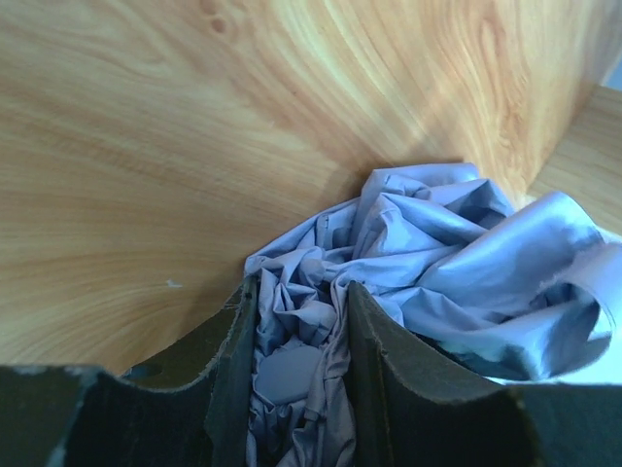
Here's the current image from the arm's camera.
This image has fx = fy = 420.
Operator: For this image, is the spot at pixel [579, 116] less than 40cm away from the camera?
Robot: No
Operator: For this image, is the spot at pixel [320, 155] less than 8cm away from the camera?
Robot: No
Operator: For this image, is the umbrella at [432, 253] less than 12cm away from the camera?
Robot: No
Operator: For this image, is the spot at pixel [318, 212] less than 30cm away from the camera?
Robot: Yes
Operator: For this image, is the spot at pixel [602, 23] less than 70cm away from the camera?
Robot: Yes
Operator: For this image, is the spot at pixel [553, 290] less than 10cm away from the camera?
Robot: No
